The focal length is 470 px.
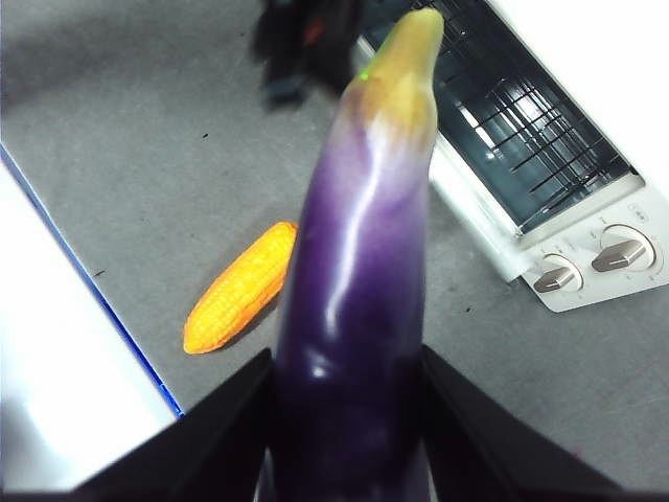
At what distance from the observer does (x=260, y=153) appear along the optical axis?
1.515ft

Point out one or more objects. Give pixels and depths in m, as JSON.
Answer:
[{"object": "table", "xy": [136, 136], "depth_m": 0.446}, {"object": "corn cob", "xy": [240, 288], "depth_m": 0.386}, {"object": "eggplant", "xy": [361, 281], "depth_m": 0.095}]

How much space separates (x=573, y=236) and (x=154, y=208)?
352mm

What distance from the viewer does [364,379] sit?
9.3 cm

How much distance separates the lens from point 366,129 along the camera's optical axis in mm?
104

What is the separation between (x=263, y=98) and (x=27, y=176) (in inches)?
8.88

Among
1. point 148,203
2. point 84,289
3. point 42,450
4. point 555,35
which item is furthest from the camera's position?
point 148,203

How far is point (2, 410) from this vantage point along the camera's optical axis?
365 millimetres

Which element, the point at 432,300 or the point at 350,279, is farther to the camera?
the point at 432,300

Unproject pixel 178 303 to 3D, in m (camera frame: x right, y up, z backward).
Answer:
(-0.143, -0.047, -0.409)

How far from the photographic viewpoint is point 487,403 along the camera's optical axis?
90mm

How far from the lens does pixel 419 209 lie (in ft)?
0.342

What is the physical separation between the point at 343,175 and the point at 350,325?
3.2cm

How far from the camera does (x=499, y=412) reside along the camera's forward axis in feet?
0.283

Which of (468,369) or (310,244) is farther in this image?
(468,369)

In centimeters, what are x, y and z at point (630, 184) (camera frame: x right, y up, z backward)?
(17.5, 3.9, -28.7)

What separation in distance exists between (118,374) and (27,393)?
0.222ft

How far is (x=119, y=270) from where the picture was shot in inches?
16.12
